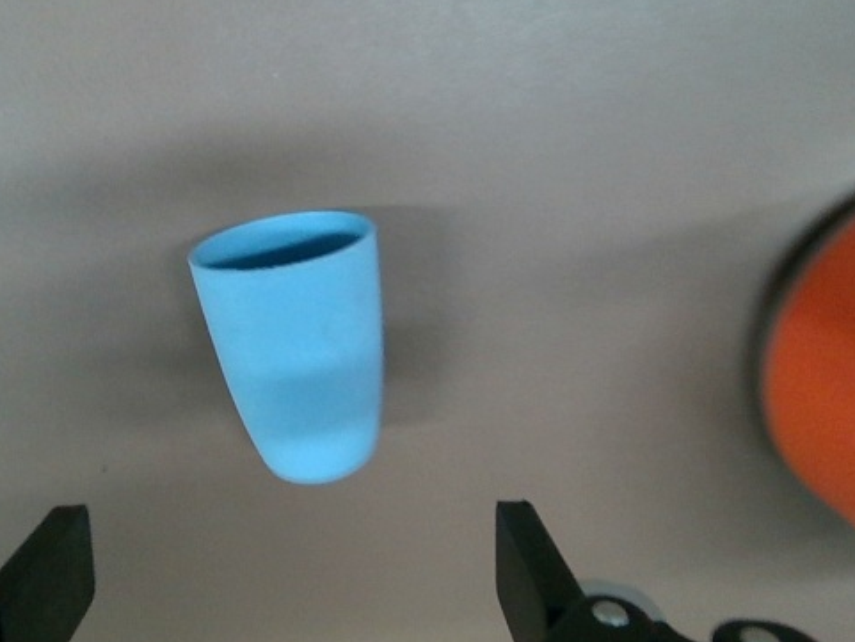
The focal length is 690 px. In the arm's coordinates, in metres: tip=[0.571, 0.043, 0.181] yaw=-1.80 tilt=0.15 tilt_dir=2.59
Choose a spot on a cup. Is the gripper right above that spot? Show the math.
Cup: at (297, 354)
Going straight down, the gripper lands at: (323, 341)
Error right in the image ≈ -0.010 m
Error up in the image ≈ -0.005 m
Image right, in the arm's axes = (cos(yaw), sin(yaw)) = (cos(-1.80), sin(-1.80)) = (-0.227, -0.974)
Image up, in the arm's axes = (-sin(yaw), cos(yaw)) = (0.974, -0.227)
Move = error right × image right + error up × image up = -0.010 × (-0.227, -0.974) + (-0.005) × (0.974, -0.227) = (-0.003, 0.011) m
Target = tip + move = (0.571, 0.043) + (-0.003, 0.011) = (0.568, 0.054) m
Distance to move = √((-0.003)² + 0.011²) = 0.011 m
Lined up (within 0.02 m)? 0.011 < 0.02, so yes
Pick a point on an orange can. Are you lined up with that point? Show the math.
Orange can: at (843, 369)
Going straight down, the gripper lands at: (323, 341)
Error right in the image ≈ 0.205 m
Error up in the image ≈ -0.010 m
Image right, in the arm's axes = (cos(yaw), sin(yaw)) = (cos(-1.80), sin(-1.80)) = (-0.227, -0.974)
Image up, in the arm's axes = (-sin(yaw), cos(yaw)) = (0.974, -0.227)
Move = error right × image right + error up × image up = 0.205 × (-0.227, -0.974) + (-0.010) × (0.974, -0.227) = (-0.056, -0.197) m
Target = tip + move = (0.571, 0.043) + (-0.056, -0.197) = (0.515, -0.154) m
Distance to move = √((-0.056)² + (-0.197)²) = 0.205 m
Lined up (within 0.02 m)? 0.205 ≥ 0.02, so no
